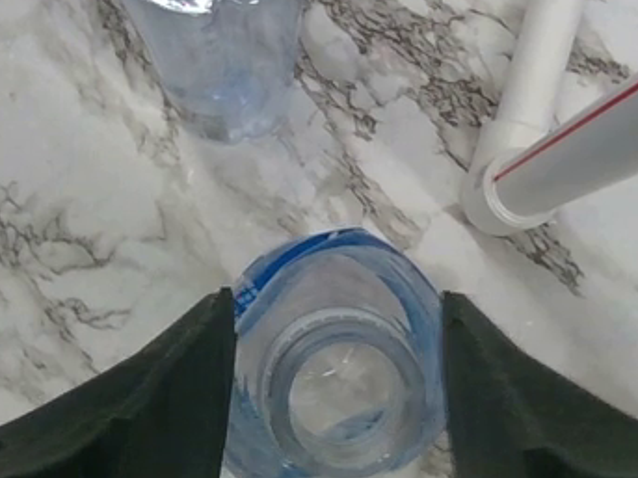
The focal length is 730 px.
<question>Need depth of the spot at <23, 292> from the camera. I need it in inches.</question>
<answer>12.9</answer>
<question>How far away does the spot at <86, 445> sit from the point where this was shot? I need it in inches.</question>
<answer>3.1</answer>
<question>Could you estimate how far the spot at <393, 159> is from the camera? I need it in inches.</question>
<answer>13.4</answer>
<question>For the log: distance between the spot at <86, 445> and the spot at <23, 292>? I need it in inches.</question>
<answer>10.6</answer>
<question>Tell me if the spot at <118, 190> is farther away than the spot at <23, 423>. (yes/no)</question>
<answer>Yes</answer>
<question>Kindly provide the distance between the spot at <393, 159> and the spot at <23, 423>. I need it in inches.</question>
<answer>10.6</answer>
<question>Please estimate how far the spot at <259, 106> lies from the spot at <118, 190>. I need it in inches.</question>
<answer>3.3</answer>
<question>what is distance of the spot at <380, 26> to the camera
I need it in inches.</question>
<answer>13.6</answer>
